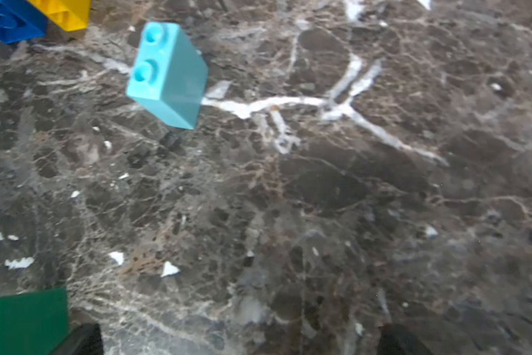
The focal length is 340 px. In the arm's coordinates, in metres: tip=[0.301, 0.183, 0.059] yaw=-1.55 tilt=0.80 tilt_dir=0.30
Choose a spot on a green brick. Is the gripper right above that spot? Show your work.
Green brick: at (10, 330)
Spot straight below the gripper: (270, 312)
Offset right in the picture: about -0.098 m
Offset up in the picture: about -0.006 m
Picture right, in the arm's axes = (cos(yaw), sin(yaw)) = (cos(-1.55), sin(-1.55)) = (0.021, -1.000)
Picture up, in the arm's axes = (-sin(yaw), cos(yaw)) = (1.000, 0.021)
Move = offset right * picture right + offset up * picture up = -0.098 * (0.021, -1.000) + (-0.006) * (1.000, 0.021) = (-0.008, 0.098) m
New position = tip + move = (0.301, 0.183) + (-0.008, 0.098) = (0.293, 0.281) m
Length of the move = sqrt((-0.008)^2 + 0.098^2) = 0.098 m
Lined up (within 0.02 m)? 0.098 >= 0.02, so no
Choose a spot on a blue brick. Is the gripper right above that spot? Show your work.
Blue brick: at (170, 70)
Spot straight below the gripper: (270, 312)
Offset right in the picture: about -0.032 m
Offset up in the picture: about 0.089 m
Picture right, in the arm's axes = (cos(yaw), sin(yaw)) = (cos(-1.55), sin(-1.55)) = (0.021, -1.000)
Picture up, in the arm's axes = (-sin(yaw), cos(yaw)) = (1.000, 0.021)
Move = offset right * picture right + offset up * picture up = -0.032 * (0.021, -1.000) + 0.089 * (1.000, 0.021) = (0.088, 0.034) m
New position = tip + move = (0.301, 0.183) + (0.088, 0.034) = (0.389, 0.217) m
Length of the move = sqrt(0.088^2 + 0.034^2) = 0.094 m
Lined up (within 0.02 m)? 0.094 >= 0.02, so no
